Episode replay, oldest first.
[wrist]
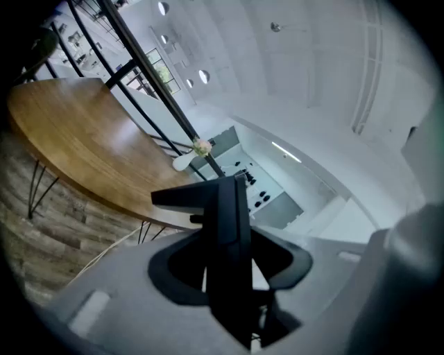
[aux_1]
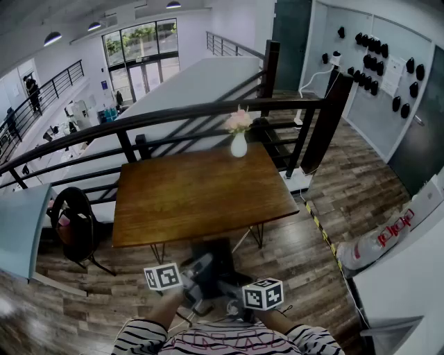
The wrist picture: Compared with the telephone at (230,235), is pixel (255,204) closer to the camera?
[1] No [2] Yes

[1] No

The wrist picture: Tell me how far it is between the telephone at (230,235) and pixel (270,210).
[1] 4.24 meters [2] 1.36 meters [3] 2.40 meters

[1] 4.24 meters

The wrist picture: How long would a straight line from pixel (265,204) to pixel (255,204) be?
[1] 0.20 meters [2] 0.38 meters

[2] 0.38 meters

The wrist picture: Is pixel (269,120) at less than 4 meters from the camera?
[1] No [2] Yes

[2] Yes

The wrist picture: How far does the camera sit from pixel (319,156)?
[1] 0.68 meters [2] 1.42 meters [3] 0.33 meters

[2] 1.42 meters

